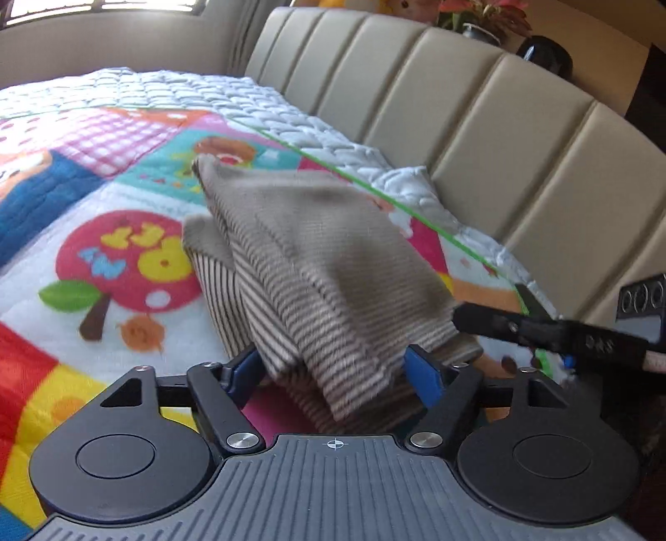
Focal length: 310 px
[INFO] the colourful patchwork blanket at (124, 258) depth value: 0.188 meters.
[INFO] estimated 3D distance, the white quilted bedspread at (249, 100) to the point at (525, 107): 0.622 meters.
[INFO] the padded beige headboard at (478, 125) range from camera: 0.449 meters.
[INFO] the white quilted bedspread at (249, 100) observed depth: 0.673 meters.
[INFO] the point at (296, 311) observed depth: 0.125 meters.
